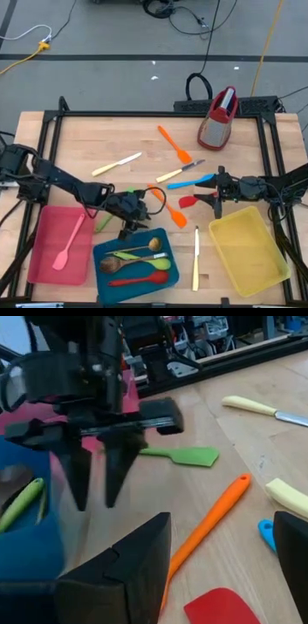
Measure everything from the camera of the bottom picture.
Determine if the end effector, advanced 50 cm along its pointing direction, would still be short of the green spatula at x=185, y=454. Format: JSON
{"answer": false}
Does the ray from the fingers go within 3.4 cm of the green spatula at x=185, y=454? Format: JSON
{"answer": false}
